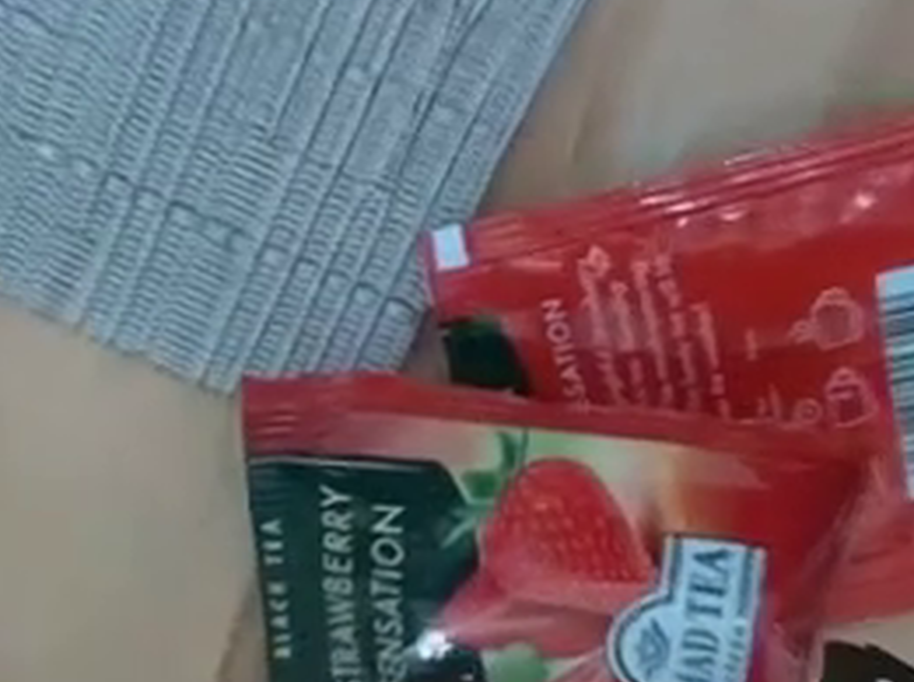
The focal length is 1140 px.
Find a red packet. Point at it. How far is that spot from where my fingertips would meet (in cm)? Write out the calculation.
Where the fingertips would meet: pixel (643, 679), depth ≈ 11.0 cm
Red packet: pixel (604, 543), depth ≈ 13.8 cm
Forward = object depth − fingertip depth = 13.8 − 11.0 = 2.8 cm
Right of the fingertips ≈ -0.2 cm
Down from the fingertips ≈ -1.1 cm
Straight-line distance = √(forward² + right² + down²) = √(2.8² + (-0.2)² + (-1.1)²) = 3.0 cm
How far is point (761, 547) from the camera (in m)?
0.136
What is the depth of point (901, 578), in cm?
15.0
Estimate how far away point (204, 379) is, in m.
0.144
